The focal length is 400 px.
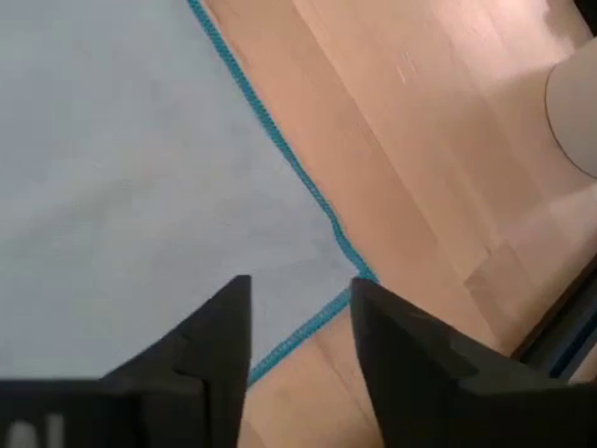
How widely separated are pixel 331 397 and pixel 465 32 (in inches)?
9.83

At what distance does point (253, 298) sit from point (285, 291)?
17mm

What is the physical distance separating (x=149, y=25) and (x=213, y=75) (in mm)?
37

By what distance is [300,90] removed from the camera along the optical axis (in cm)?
21.8

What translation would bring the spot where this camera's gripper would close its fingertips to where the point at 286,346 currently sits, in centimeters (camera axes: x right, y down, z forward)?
(-0.8, 3.9, 8.0)

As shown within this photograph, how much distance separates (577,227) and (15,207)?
33.7cm

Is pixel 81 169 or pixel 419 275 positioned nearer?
pixel 81 169

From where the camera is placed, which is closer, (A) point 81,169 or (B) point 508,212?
(A) point 81,169

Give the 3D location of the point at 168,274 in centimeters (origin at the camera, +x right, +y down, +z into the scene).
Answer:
(-5.7, 2.2, 17.3)

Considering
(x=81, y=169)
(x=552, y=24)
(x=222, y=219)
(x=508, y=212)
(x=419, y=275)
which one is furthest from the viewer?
(x=552, y=24)

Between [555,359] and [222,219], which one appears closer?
[222,219]

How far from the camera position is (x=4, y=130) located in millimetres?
151

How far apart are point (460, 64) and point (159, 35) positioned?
0.194m

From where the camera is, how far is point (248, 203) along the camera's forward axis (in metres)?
0.194

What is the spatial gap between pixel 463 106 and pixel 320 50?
10.4 centimetres

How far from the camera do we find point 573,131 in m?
0.290

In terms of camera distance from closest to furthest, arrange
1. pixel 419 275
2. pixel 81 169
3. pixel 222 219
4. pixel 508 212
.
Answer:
pixel 81 169
pixel 222 219
pixel 419 275
pixel 508 212

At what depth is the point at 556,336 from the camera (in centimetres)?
25.1

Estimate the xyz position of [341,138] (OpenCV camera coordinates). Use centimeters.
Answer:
(2.3, -4.6, 22.3)

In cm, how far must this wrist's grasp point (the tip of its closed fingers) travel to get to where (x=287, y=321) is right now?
8.7

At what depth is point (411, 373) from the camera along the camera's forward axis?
77mm

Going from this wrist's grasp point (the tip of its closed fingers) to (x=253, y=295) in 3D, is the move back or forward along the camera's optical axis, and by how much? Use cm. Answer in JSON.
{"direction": "forward", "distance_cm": 7.7}

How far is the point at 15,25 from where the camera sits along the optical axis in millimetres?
158

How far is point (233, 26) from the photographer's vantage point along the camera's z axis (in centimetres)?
20.7

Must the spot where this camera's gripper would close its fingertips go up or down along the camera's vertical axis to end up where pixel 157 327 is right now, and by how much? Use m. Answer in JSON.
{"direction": "down", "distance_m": 0.025}

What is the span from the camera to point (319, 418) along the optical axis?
19.1cm

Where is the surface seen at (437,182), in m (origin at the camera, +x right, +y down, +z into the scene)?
(0.082, -0.025, 0.246)
